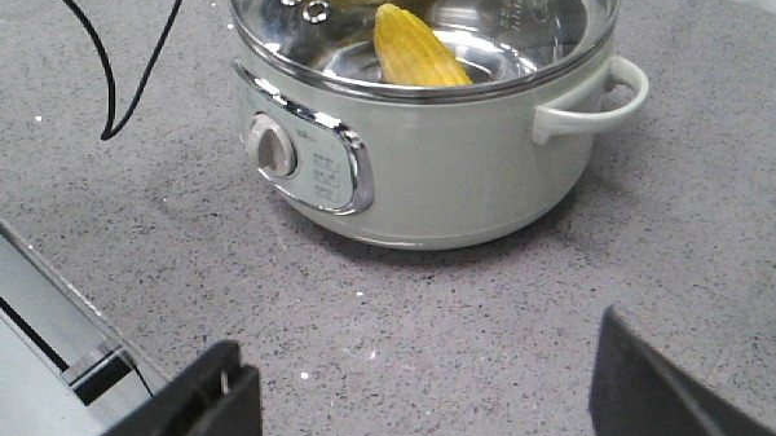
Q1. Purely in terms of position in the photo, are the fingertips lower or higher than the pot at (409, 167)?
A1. lower

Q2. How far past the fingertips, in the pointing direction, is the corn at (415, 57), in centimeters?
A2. 33

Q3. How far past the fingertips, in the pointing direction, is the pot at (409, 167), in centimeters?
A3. 23

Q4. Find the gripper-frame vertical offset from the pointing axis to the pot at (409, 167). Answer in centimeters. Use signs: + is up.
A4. -3

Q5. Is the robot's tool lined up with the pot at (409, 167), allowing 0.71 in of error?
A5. no

